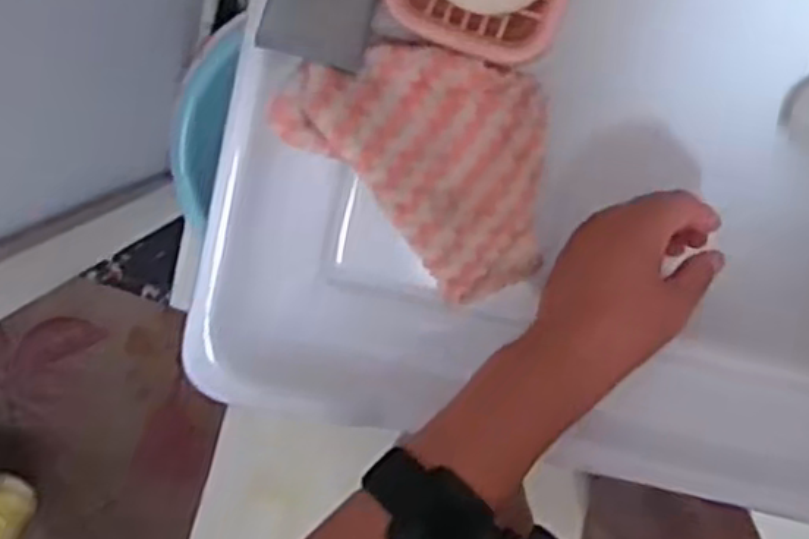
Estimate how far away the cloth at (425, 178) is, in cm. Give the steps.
Opposite edges: (270, 128), (548, 128)
Physical size ≈ 14.2 cm
Apparent size = 548 - 270 = 278 px
Focal length ≈ 960 px
Distance from the camera = focal length × physical size / apparent size = 960 × 14.2 / 278 = 49.0 cm
